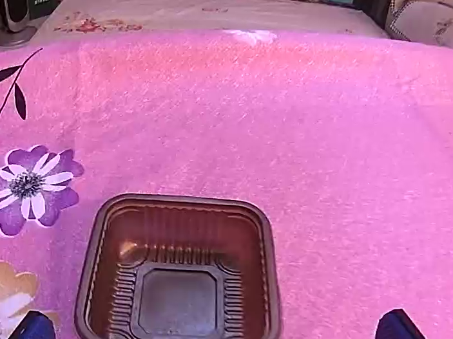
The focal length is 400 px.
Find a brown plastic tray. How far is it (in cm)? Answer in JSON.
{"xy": [180, 282], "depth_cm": 15.9}
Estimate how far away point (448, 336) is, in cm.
15.1
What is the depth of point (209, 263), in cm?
16.5
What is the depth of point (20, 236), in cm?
17.0
